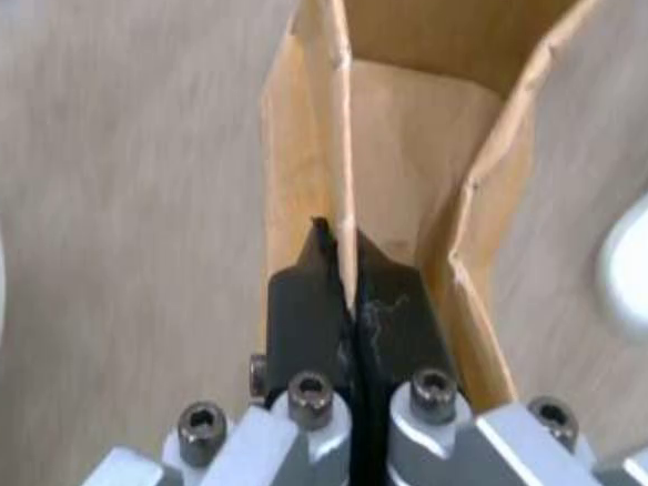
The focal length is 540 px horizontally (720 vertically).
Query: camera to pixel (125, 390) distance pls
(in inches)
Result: 16.7 inches
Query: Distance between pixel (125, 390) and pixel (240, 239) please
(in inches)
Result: 5.6 inches
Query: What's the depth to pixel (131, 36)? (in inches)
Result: 22.8 inches
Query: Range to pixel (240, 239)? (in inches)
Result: 19.4 inches
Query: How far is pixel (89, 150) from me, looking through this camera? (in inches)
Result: 20.2 inches
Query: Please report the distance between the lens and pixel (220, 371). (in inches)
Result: 17.3 inches
